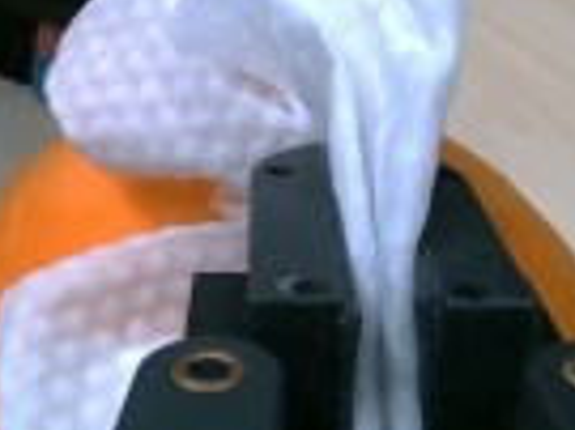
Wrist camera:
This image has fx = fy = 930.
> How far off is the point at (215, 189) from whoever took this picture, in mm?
119 millimetres.
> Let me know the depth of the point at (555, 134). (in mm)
305 millimetres.
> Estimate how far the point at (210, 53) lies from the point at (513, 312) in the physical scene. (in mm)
52 millimetres.
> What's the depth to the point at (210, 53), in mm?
110 millimetres.
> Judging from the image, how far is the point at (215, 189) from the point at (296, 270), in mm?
43 millimetres.
